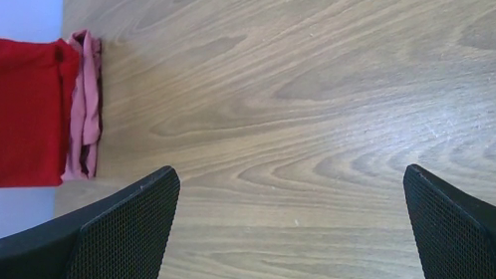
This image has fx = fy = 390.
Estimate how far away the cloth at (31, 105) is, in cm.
57.5
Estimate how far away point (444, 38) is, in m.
0.240
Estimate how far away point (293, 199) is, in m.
0.312
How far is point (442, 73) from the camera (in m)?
0.239
